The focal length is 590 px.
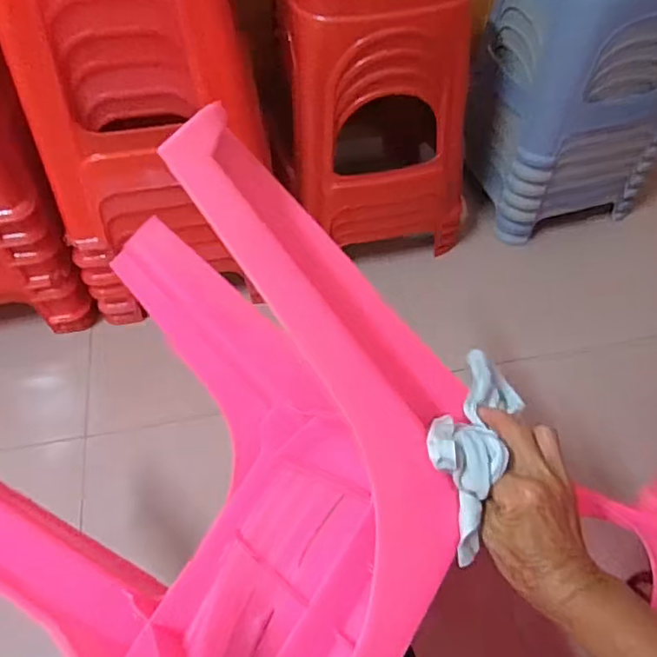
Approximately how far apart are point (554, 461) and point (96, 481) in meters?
0.753

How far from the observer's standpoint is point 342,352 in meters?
0.369

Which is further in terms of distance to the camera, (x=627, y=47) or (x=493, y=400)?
(x=627, y=47)

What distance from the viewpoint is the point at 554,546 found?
373 mm

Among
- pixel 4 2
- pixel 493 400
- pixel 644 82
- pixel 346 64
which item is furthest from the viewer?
pixel 644 82

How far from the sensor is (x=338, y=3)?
80.6 cm

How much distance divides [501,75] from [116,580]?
1.017 meters

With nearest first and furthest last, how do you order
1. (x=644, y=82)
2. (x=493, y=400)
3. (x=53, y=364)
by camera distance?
(x=493, y=400)
(x=644, y=82)
(x=53, y=364)

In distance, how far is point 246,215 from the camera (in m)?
0.341

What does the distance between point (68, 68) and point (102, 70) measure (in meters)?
0.042

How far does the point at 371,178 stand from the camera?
1.034 metres

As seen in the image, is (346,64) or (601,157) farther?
(601,157)

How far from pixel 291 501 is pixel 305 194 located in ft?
1.985

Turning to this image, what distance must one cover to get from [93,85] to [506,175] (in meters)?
0.737

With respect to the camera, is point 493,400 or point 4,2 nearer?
point 493,400

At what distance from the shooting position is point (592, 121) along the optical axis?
993 mm

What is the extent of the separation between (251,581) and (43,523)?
28.6 cm

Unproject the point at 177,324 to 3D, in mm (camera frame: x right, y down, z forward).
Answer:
(-171, -4, 663)

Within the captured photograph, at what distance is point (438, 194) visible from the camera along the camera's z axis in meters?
1.070

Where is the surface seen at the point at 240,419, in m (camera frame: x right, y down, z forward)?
(-0.102, 0.105, 0.674)

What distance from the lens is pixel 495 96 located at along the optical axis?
110.2 centimetres

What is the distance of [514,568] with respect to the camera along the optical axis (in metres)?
0.381

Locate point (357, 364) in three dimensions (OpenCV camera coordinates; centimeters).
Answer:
(1.9, 2.3, 37.4)
